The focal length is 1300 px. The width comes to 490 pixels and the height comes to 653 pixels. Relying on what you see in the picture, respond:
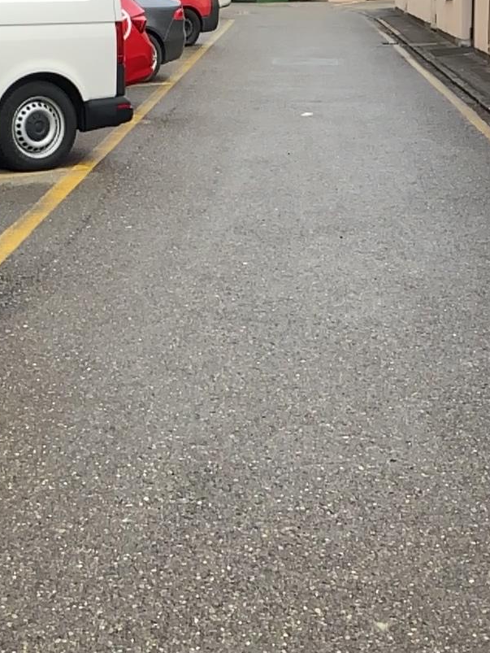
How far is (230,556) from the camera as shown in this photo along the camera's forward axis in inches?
136

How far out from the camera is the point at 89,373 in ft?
15.5

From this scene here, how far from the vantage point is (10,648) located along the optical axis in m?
2.99

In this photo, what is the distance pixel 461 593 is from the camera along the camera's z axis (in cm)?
328

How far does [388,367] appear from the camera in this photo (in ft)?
15.8

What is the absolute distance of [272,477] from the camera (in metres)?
3.93
